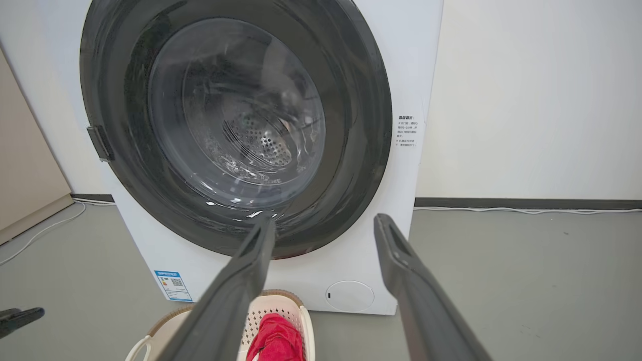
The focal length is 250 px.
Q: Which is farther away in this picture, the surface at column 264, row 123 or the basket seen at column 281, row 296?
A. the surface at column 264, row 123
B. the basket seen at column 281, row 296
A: B. the basket seen at column 281, row 296
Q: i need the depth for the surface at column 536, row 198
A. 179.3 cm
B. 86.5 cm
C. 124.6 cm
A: B. 86.5 cm
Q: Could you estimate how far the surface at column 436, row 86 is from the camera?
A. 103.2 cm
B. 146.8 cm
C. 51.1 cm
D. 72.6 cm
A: D. 72.6 cm
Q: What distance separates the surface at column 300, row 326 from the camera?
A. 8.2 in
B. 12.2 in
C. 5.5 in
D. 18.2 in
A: D. 18.2 in
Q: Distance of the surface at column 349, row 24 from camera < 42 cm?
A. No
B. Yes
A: B. Yes
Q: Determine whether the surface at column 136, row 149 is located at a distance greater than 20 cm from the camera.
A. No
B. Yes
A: B. Yes
